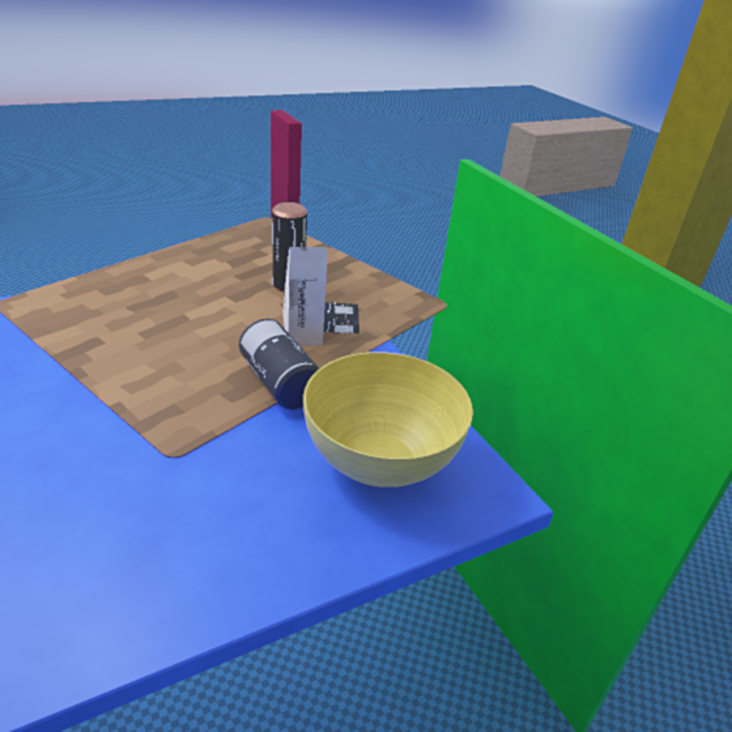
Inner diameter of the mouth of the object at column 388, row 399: 17.7 centimeters
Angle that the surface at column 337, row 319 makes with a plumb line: 90 deg
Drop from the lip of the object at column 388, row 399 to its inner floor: 8.6 centimeters
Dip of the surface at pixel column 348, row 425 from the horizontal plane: 41 deg
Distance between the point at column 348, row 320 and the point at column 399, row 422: 25.6 centimeters
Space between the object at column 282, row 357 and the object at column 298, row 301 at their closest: 2.0 centimeters
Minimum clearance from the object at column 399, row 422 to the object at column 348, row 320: 18.8 centimeters
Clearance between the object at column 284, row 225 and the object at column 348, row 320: 5.0 centimeters
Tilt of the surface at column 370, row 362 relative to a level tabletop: 84 deg
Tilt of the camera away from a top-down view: 55 deg
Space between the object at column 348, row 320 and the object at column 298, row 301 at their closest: 0.6 centimeters
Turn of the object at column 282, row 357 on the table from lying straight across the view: 59 deg
